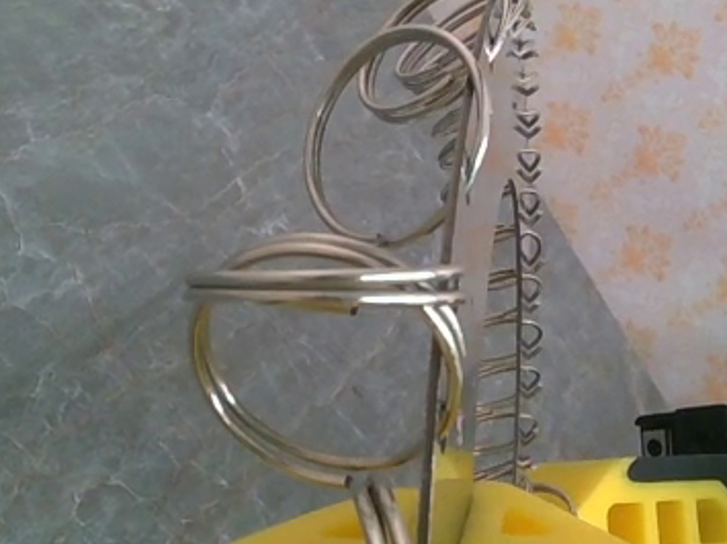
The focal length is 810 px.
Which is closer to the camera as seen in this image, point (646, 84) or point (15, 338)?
point (15, 338)

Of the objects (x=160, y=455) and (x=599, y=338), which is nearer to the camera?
(x=160, y=455)

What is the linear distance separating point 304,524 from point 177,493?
0.27 meters

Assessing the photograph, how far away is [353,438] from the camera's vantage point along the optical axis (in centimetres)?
41.3

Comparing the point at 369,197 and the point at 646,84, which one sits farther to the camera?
the point at 646,84

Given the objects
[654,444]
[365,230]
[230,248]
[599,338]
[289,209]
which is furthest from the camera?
[599,338]

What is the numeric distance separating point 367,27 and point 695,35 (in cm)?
29.3

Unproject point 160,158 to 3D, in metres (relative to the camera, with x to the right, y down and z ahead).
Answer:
(-0.103, -0.058, 0.417)

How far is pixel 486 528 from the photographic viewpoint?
8.0 centimetres

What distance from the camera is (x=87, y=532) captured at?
0.983 feet

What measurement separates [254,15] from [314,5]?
0.08m

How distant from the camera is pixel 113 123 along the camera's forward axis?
15.99 inches

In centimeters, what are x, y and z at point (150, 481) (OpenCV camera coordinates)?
(-8.3, 8.2, 32.6)

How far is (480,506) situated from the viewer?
3.36 inches

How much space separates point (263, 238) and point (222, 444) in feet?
0.41

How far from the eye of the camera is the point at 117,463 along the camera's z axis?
1.051 feet

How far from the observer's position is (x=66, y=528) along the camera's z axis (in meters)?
0.29

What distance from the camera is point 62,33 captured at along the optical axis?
0.41 metres

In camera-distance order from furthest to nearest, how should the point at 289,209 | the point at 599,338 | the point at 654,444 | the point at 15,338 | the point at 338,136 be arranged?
the point at 599,338 → the point at 338,136 → the point at 289,209 → the point at 15,338 → the point at 654,444

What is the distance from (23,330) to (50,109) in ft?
0.39

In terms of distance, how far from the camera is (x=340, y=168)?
0.53 m

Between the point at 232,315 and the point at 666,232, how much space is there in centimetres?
48.3

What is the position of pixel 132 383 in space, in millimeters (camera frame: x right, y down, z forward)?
(-94, 45, 342)
